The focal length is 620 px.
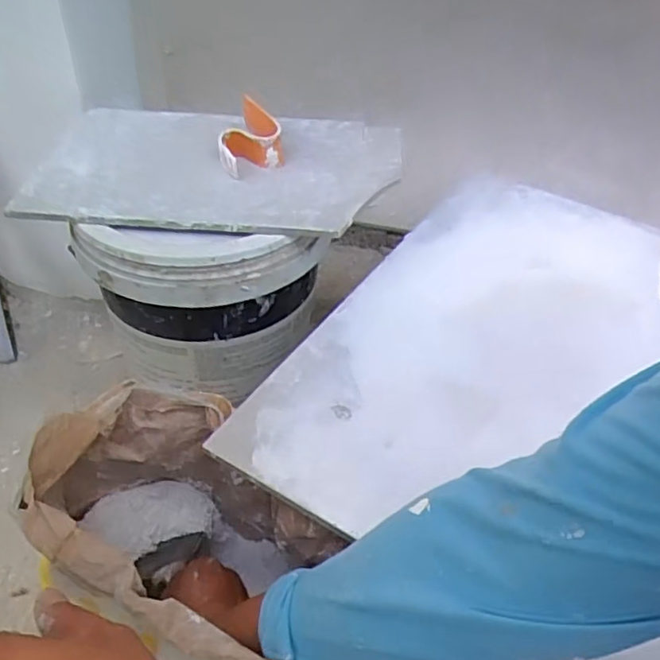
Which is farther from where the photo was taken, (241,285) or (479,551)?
(241,285)

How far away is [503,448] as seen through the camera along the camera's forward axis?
21.80 inches

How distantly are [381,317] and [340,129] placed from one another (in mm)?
317

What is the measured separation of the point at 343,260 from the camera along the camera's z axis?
113.5cm

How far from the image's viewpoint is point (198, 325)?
0.697 metres

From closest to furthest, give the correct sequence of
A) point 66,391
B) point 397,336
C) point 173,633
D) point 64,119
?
point 173,633
point 397,336
point 64,119
point 66,391

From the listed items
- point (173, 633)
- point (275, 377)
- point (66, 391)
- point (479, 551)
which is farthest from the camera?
point (66, 391)

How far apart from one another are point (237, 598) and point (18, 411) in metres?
0.609

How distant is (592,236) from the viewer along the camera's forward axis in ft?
2.608

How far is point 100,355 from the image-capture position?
3.480 feet

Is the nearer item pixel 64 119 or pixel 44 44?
pixel 44 44

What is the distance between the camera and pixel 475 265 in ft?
2.402

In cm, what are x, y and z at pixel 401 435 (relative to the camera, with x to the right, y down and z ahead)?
(6.3, 9.3, 54.4)

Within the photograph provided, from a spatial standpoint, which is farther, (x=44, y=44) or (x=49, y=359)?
(x=49, y=359)

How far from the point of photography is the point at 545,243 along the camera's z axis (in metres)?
0.770

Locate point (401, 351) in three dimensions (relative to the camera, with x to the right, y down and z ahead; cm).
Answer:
(7.1, 2.2, 61.6)

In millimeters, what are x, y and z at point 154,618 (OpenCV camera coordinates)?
(-117, 192, 411)

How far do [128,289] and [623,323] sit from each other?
54.3cm

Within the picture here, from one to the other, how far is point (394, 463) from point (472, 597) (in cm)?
21.3

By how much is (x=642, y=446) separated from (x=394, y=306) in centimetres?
43.2

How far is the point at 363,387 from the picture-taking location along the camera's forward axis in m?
0.573

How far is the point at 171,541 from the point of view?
2.111ft

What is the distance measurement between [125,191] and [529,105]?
85.8 centimetres
